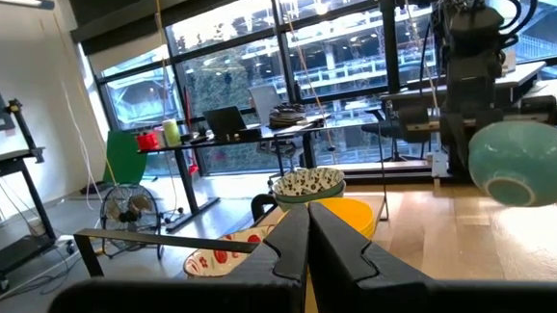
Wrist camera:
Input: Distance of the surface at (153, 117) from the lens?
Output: around 398.5 cm
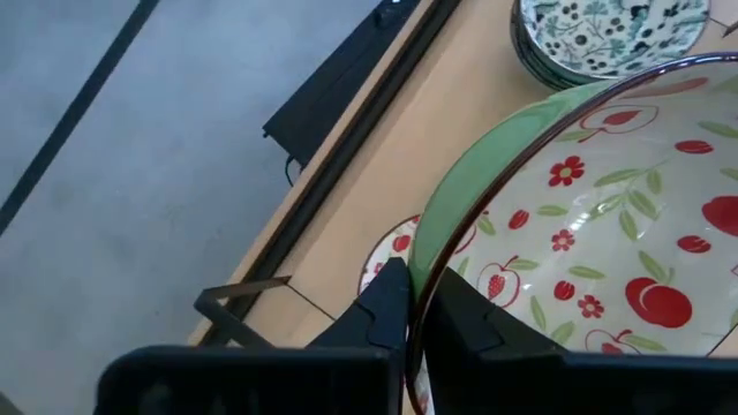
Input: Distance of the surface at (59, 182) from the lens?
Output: around 130.9 cm
